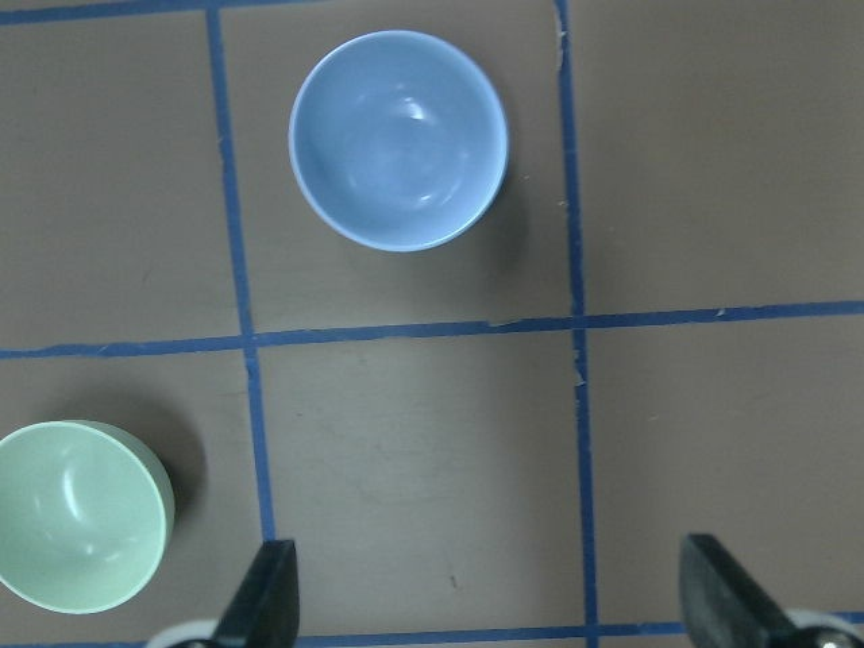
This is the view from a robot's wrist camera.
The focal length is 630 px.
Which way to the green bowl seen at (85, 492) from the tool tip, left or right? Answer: Confirmed: left.
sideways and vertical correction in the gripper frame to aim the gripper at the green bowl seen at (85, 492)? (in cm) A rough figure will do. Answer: Shift 28 cm left and 10 cm down.
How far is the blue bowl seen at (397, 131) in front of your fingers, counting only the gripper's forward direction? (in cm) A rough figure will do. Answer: Roughly 29 cm.
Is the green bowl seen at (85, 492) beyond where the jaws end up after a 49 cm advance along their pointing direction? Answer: no
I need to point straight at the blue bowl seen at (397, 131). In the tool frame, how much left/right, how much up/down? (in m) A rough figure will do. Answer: The gripper should go 0.04 m left and 0.16 m up.
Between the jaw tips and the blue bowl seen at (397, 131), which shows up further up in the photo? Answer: The blue bowl seen at (397, 131) is further up in the photo.
